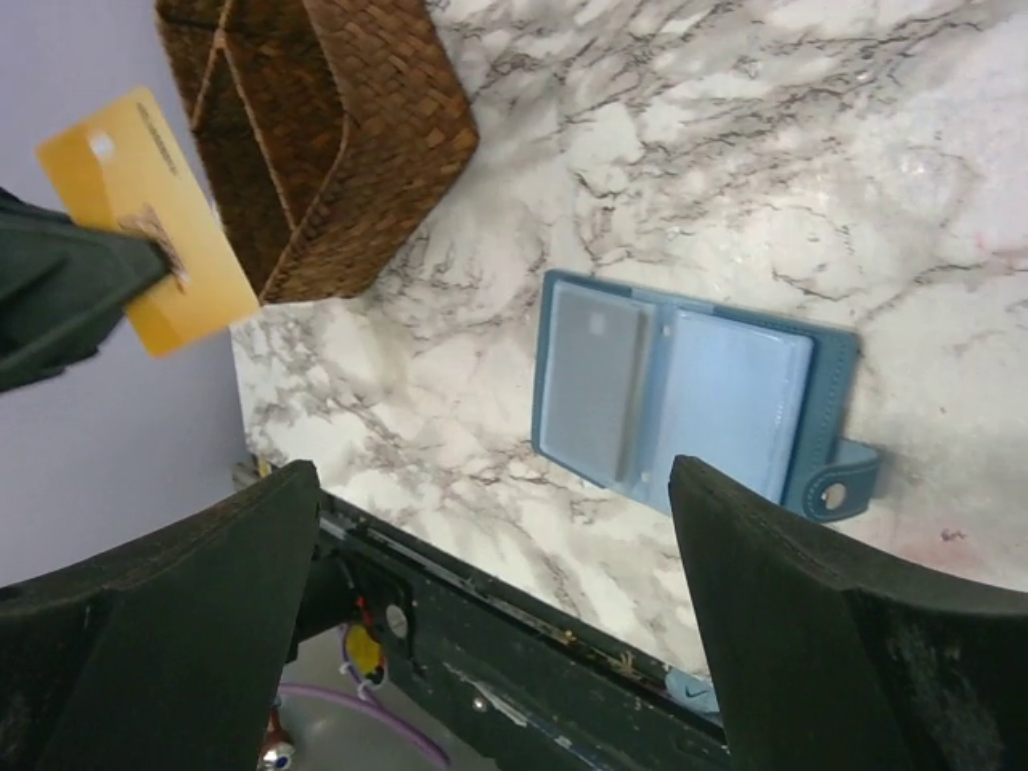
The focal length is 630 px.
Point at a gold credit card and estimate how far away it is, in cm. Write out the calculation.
Pixel: (119, 172)
Edges: (90, 116), (203, 336)
Apparent span = sqrt((203 - 90)^2 + (336 - 116)^2) = 247 px
Real span ≈ 8.5 cm
Distance from the camera = focal length * real span / apparent span = 630 * 8.5 / 247 = 21.7 cm
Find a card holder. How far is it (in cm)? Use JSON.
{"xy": [651, 376], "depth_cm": 28.7}
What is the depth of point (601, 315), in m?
0.300
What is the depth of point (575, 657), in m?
0.385
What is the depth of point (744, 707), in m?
0.102
